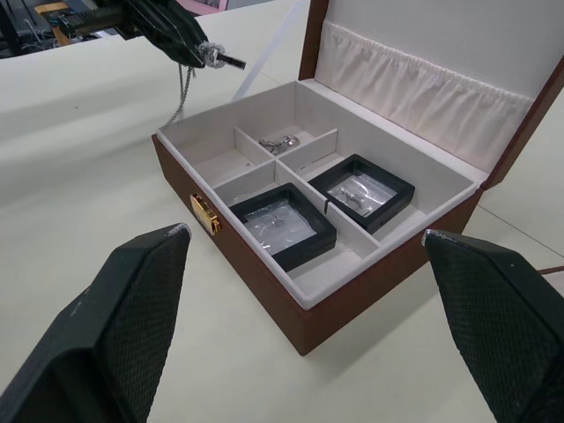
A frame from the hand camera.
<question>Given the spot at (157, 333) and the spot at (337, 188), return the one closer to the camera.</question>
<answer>spot at (157, 333)</answer>
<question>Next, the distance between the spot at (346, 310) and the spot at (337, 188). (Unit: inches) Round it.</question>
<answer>5</answer>
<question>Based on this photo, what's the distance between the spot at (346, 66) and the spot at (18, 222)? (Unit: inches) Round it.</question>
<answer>13</answer>
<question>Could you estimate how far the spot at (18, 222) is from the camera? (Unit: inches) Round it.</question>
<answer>12</answer>
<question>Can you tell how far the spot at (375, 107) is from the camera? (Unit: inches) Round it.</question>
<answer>13</answer>
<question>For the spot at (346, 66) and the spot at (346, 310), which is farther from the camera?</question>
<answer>spot at (346, 66)</answer>
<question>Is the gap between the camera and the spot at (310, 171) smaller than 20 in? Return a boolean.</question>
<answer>True</answer>
